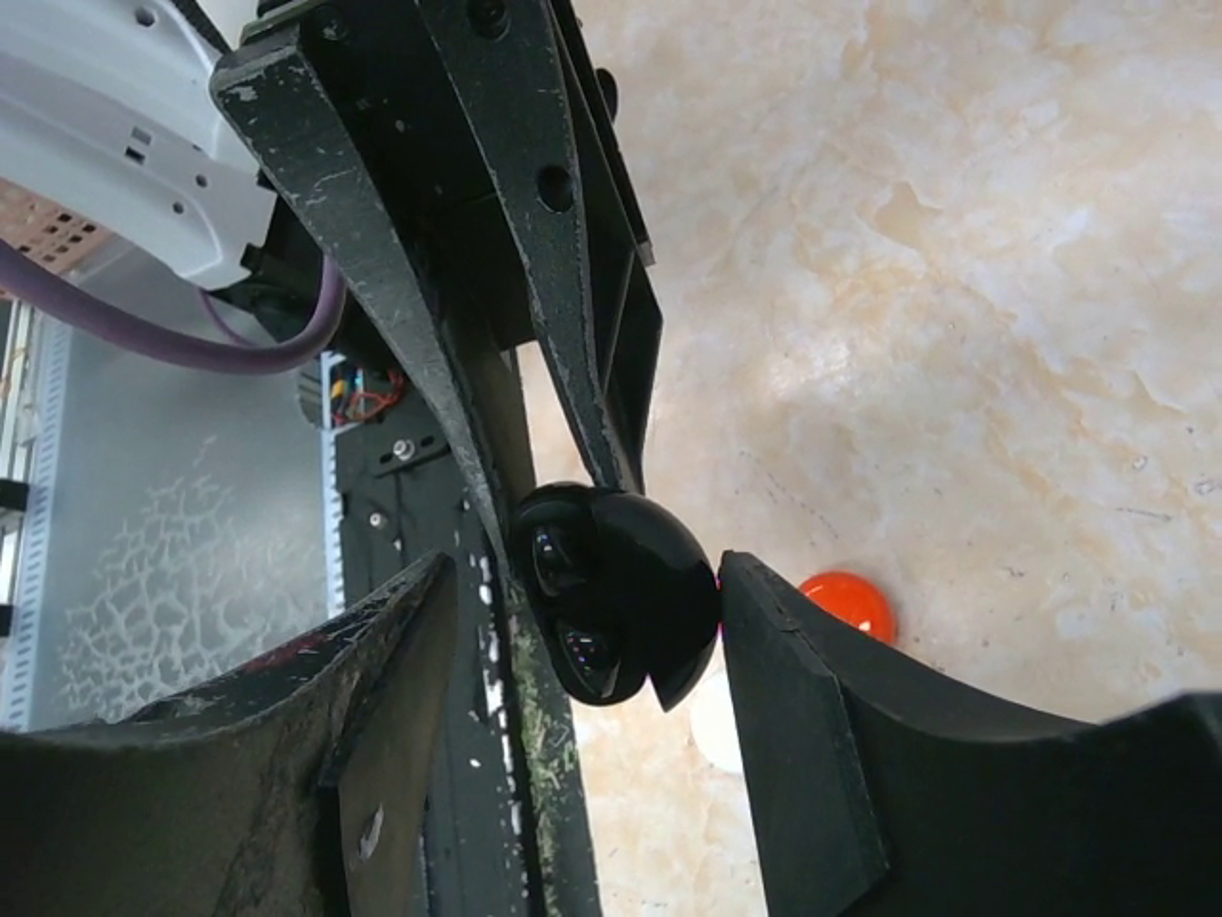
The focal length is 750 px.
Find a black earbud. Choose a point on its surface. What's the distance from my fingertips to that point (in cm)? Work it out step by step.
Where the fingertips would meet: at (592, 566), depth ~ 14.9 cm
Black earbud: at (621, 583), depth ~ 14.5 cm
Forward = object depth - fingertip depth = 14.5 - 14.9 = -0.4 cm
Right of the fingertips ~ 0.6 cm
Down from the fingertips ~ 0.3 cm
Distance = sqrt(forward**2 + right**2 + down**2) = sqrt((-0.4)**2 + 0.6**2 + 0.3**2) = 0.8 cm
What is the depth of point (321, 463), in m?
0.538
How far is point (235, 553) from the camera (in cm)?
55.3
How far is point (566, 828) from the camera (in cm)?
39.7
